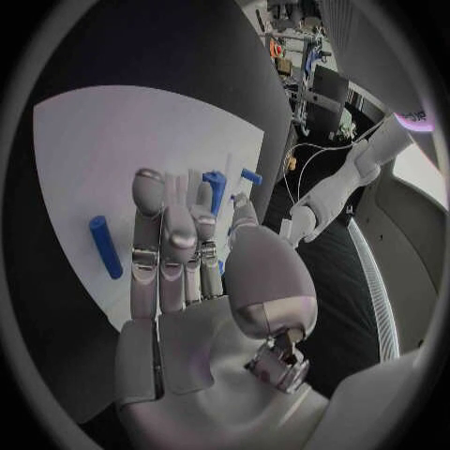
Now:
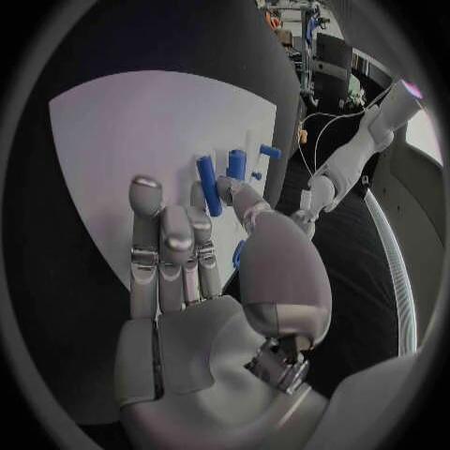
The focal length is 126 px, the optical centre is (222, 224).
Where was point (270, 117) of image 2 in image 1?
[257, 143]
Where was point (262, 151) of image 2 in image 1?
[243, 175]
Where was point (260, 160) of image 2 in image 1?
[241, 184]
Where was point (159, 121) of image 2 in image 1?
[134, 136]
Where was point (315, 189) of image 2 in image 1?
[296, 219]
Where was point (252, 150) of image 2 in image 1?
[233, 173]
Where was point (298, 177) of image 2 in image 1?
[283, 203]
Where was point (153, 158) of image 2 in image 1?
[124, 174]
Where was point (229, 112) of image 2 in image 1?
[211, 133]
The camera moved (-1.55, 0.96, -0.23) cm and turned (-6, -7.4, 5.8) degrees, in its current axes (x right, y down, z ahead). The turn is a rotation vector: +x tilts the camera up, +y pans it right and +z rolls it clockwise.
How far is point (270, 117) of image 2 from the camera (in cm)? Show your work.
Same point in image 1: (257, 143)
Lens distortion: too large to triangulate
Estimated depth ≈ 24.9 cm
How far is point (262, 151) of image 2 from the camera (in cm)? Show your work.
Same point in image 1: (243, 175)
Lens distortion: too large to triangulate
Estimated depth ≈ 24.0 cm
